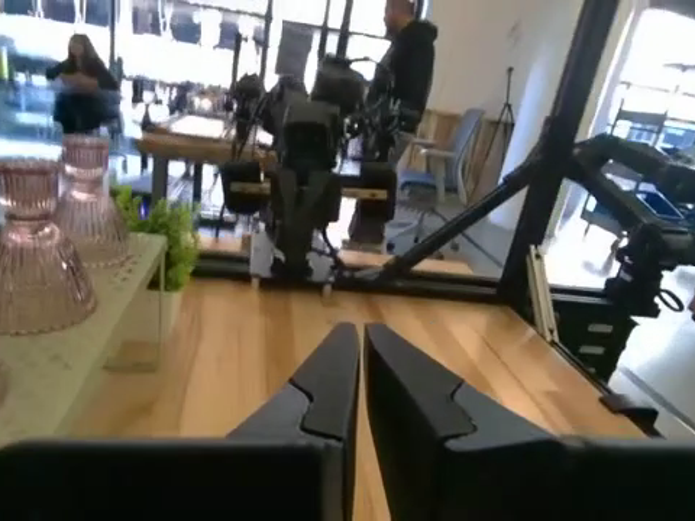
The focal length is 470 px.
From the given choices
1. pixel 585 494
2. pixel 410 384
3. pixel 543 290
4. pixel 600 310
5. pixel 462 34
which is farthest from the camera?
pixel 462 34

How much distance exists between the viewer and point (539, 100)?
4.08 meters

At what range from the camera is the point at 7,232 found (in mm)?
259

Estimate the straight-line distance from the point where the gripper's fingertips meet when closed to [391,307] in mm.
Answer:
607

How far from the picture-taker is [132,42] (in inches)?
137.00

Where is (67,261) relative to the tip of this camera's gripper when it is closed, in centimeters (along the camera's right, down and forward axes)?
(-17.7, -2.0, 16.9)

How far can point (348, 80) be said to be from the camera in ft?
1.66

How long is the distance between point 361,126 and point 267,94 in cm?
26.6

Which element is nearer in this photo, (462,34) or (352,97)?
(352,97)

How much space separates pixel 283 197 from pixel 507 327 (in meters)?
0.42

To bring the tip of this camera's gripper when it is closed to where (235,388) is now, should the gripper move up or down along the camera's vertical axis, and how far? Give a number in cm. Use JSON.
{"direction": "down", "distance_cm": 10.9}

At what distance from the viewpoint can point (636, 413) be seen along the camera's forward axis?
543mm

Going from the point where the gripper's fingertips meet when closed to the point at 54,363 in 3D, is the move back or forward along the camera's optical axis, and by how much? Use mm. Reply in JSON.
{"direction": "forward", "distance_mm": 131}

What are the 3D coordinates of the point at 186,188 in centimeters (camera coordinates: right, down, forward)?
(-95.1, -42.1, 270.8)

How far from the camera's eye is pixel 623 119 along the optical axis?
4.19 metres

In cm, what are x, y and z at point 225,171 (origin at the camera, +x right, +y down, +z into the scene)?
(-12.8, -9.3, 48.4)

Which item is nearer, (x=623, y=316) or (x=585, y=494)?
(x=585, y=494)

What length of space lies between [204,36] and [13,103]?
1.60 metres

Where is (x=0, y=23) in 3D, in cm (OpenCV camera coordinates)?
(-260.4, -177.8, 335.2)

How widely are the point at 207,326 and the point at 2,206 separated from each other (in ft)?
1.11

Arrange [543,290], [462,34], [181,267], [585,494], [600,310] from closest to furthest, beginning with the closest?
[585,494], [181,267], [543,290], [600,310], [462,34]

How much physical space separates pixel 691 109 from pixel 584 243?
1.48 m

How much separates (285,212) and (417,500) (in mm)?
420

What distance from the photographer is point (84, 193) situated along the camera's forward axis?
34.5 cm

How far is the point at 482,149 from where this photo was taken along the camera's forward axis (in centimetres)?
410.7

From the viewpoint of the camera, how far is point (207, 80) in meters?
3.61

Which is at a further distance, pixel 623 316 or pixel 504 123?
pixel 504 123
